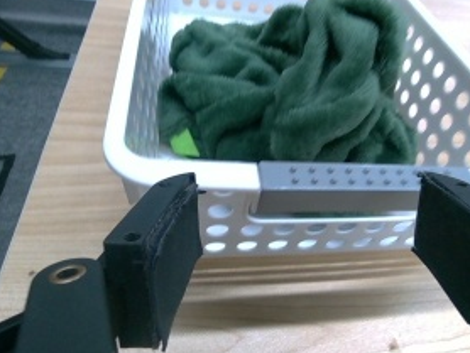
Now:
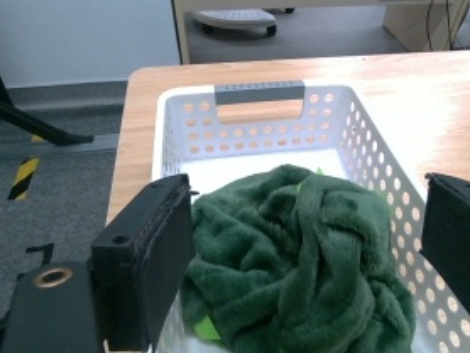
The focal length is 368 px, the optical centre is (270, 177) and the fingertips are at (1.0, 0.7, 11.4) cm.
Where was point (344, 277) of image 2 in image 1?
[357, 54]
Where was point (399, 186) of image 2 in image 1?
[413, 33]
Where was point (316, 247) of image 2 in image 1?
[326, 33]
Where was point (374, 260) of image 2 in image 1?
[390, 53]
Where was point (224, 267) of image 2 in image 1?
[213, 75]
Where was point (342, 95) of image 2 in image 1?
out of view
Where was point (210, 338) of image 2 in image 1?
[187, 154]
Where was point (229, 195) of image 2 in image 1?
[224, 25]
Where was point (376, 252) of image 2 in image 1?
[393, 44]
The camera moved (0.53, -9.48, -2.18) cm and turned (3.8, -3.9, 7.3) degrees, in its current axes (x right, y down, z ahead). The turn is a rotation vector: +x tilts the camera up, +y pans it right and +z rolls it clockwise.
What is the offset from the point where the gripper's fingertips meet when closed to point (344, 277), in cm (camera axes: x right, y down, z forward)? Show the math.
Same point in image 1: (357, 54)
Lens distortion: small
Without the rotation = (357, 54) rotated by (-3.8, 3.9, -7.3) degrees = (367, 67)
Parallax in y = 67 - 277 = -210 px
Pixels from centre = 67 - 177 = -110 px
Depth = (focal length * move down - pixels from centre * move ahead) / parallax = (368 * (-9.48) - (-110) * (-2.18)) / (-210) = (-3488.64 - 239.8) / (-210) = -3728.44 / (-210) = 17.8 cm
Right of the camera = (x - centre x) * depth / focal length = (344 - 270) * 17.8 / 368 = 3.6 cm
Down from the camera = (y - centre y) * depth / focal length = (277 - 177) * 17.8 / 368 = 4.8 cm
Offset = (right, down, depth) - fingertips = (3.6, 4.8, 17.8) - (1.0, 0.7, 11.4) = (2.6, 4.1, 6.4) cm
Would closing now pinch that exact spot? no
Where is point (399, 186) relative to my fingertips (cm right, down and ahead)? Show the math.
Same point in image 1: (413, 33)
Lens distortion: small
Without the rotation = (413, 33) rotated by (-3.8, 3.9, -7.3) degrees = (420, 38)
Parallax in y = 38 - 186 = -148 px
Pixels from centre = 38 - 177 = -139 px
Depth = (focal length * move down - pixels from centre * move ahead) / parallax = (368 * (-9.48) - (-139) * (-2.18)) / (-148) = (-3488.64 - 303.02) / (-148) = -3791.66 / (-148) = 25.6 cm
Right of the camera = (x - centre x) * depth / focal length = (399 - 270) * 25.6 / 368 = 9.0 cm
Down from the camera = (y - centre y) * depth / focal length = (186 - 177) * 25.6 / 368 = 0.6 cm
Offset = (right, down, depth) - fingertips = (9.0, 0.6, 25.6) - (1.0, 0.7, 11.4) = (8.0, -0.1, 14.2) cm
Would closing now pinch that exact spot? no
